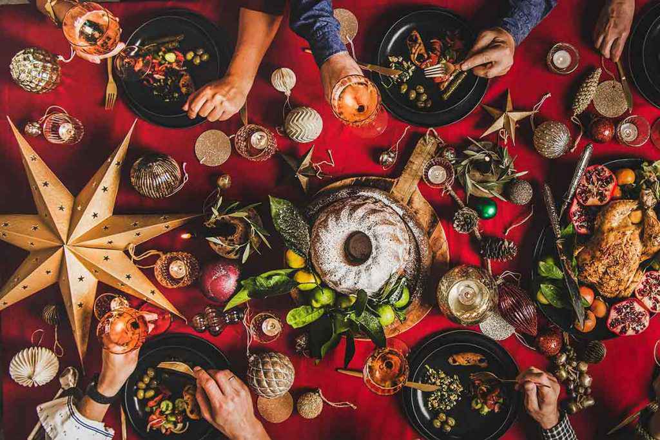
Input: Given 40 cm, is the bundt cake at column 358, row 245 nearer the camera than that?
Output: no
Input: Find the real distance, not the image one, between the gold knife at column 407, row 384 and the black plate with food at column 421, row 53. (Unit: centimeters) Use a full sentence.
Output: As the crow flies, the gold knife at column 407, row 384 to the black plate with food at column 421, row 53 is 67.7 cm.
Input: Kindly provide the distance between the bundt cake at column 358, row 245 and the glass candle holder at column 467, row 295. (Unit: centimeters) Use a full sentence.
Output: The segment joining the bundt cake at column 358, row 245 and the glass candle holder at column 467, row 295 has a length of 23.9 cm.
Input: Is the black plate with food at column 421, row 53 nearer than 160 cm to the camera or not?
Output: yes
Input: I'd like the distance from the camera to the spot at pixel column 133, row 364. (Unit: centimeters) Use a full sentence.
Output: The range from the camera to the spot at pixel column 133, row 364 is 100.7 cm.
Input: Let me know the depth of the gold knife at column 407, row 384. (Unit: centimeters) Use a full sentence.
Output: From where the picture was taken, the gold knife at column 407, row 384 is about 101.7 cm away.
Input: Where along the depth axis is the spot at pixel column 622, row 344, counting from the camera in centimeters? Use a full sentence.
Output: The distance from the camera to the spot at pixel column 622, row 344 is 106.2 cm.
